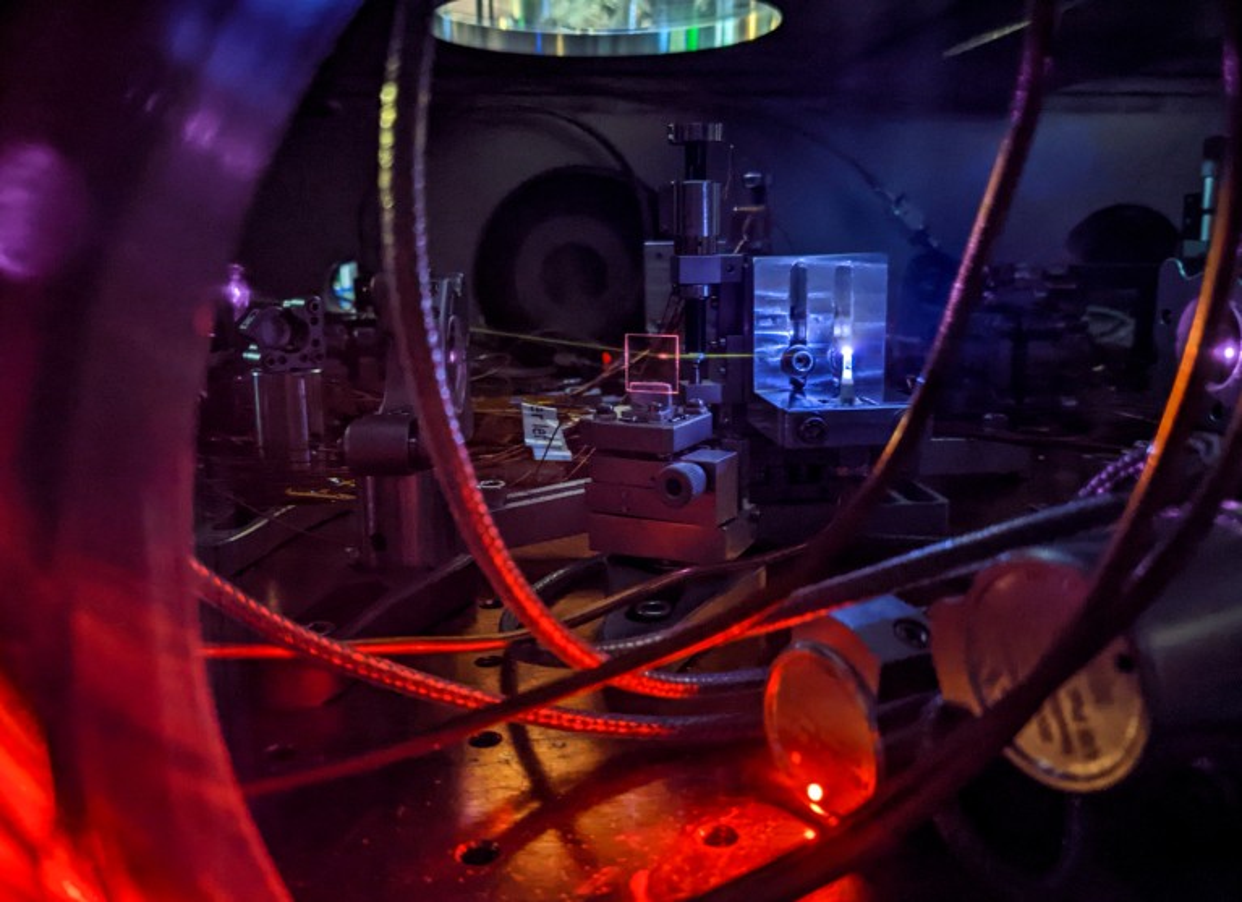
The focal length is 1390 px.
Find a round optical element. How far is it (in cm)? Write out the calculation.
Pixel: (823, 729)
Edge pixels: (797, 643), (847, 813)
Span in pixels = sqrt((847 - 797)^2 + (813 - 643)^2) = 177 px
Actual span ≈ 2.5 cm
Depth = focal length * actual span / span in pixels = 1390 * 2.5 / 177 = 19.6 cm
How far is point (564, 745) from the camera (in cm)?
23.0
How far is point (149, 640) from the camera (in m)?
0.135
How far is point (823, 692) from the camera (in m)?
0.194
